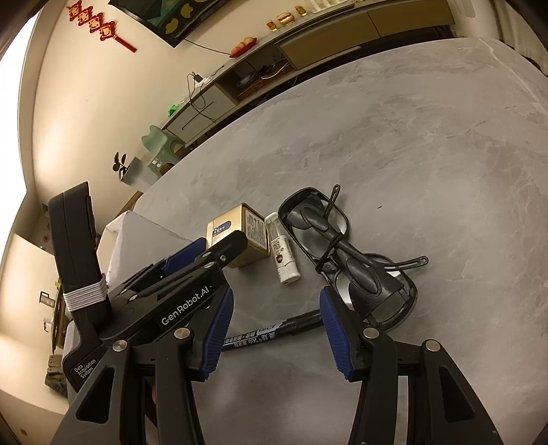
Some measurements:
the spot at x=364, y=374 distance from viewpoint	0.059 metres
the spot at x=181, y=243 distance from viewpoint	0.315 metres
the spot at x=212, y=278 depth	0.128 metres
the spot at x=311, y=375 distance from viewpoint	0.152 metres
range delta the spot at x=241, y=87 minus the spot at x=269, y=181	1.086 metres
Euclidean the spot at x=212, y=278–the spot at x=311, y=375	0.121 metres
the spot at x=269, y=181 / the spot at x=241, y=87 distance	1.465 metres
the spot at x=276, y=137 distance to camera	0.343 metres
